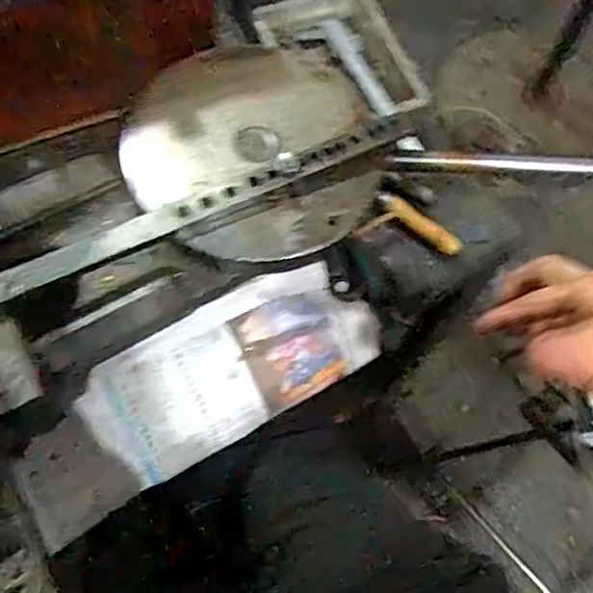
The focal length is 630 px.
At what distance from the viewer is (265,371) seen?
0.53m

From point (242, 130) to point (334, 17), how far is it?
252mm

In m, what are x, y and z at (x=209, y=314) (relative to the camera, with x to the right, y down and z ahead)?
(-0.072, 0.015, 0.527)

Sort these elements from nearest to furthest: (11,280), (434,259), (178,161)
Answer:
(11,280) → (178,161) → (434,259)

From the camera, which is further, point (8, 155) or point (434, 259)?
point (434, 259)

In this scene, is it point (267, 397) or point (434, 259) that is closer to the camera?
point (267, 397)

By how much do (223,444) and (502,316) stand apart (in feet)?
0.87

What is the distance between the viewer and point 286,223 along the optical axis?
0.45 meters

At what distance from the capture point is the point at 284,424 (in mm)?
577

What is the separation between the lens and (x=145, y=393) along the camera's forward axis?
50.6 cm

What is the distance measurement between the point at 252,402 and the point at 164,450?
0.08 metres

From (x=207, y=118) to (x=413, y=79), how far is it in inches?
9.94

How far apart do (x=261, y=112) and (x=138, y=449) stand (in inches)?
11.15

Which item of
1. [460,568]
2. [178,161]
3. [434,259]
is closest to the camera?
[178,161]

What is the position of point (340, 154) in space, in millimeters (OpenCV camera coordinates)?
(31, -102, 453)

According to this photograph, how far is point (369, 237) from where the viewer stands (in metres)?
0.61

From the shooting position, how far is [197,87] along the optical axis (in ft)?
1.61

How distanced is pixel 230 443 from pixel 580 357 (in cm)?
30.3

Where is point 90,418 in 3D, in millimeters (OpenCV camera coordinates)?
(-160, 95, 491)

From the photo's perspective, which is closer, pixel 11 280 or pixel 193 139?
pixel 11 280

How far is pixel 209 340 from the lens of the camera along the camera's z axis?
0.52 meters

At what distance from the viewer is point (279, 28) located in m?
0.66

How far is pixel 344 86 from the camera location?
0.51 m
